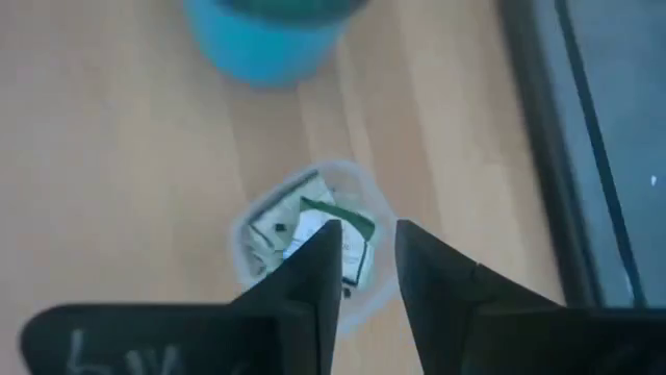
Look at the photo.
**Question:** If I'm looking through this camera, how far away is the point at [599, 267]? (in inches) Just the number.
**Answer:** 10.6

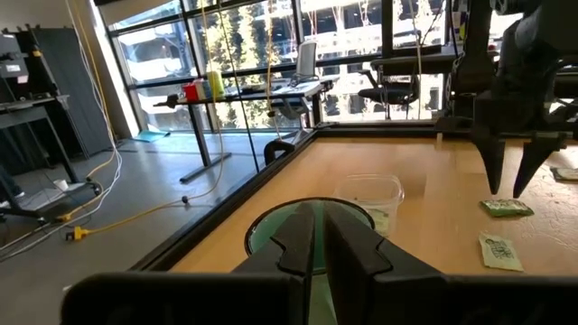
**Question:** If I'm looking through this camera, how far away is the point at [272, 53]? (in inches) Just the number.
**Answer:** 119.4

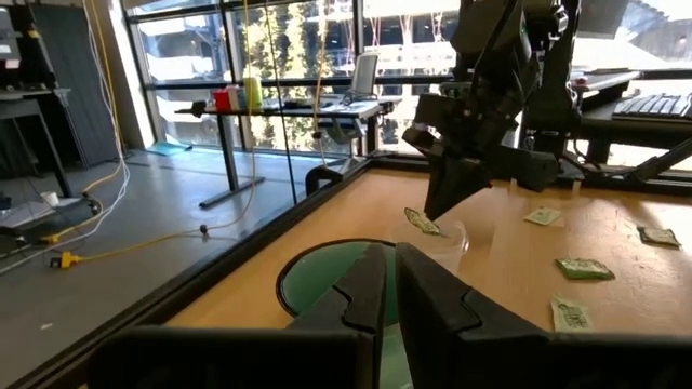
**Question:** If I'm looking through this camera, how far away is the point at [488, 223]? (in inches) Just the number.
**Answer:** 20.2

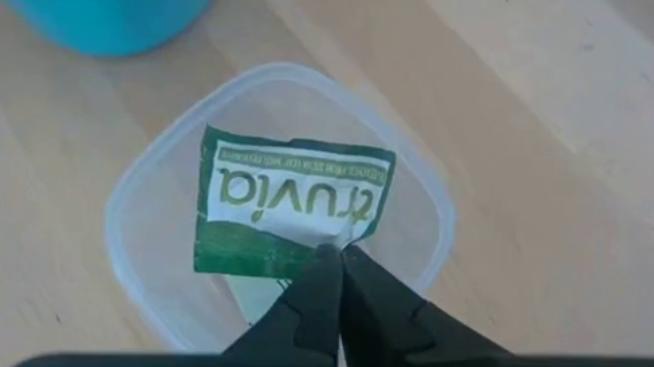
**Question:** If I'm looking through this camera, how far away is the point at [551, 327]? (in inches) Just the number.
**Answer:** 6.6

